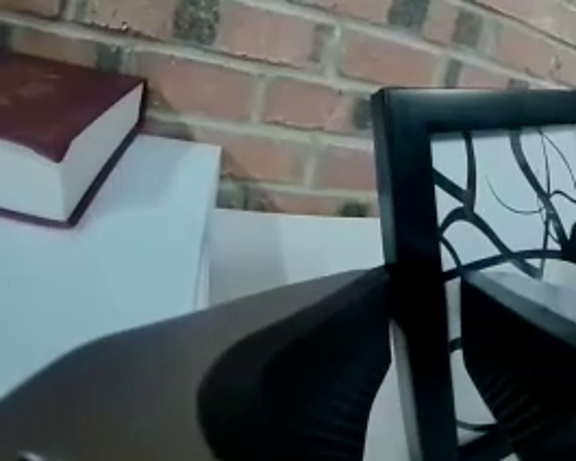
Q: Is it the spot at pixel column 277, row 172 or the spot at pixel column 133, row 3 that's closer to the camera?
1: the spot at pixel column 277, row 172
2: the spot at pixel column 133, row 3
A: 2
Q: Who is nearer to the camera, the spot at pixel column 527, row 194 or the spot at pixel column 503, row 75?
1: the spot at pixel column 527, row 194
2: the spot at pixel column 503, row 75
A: 1
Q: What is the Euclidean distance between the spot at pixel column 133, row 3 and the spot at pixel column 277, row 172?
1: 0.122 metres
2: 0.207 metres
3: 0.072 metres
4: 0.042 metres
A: 2
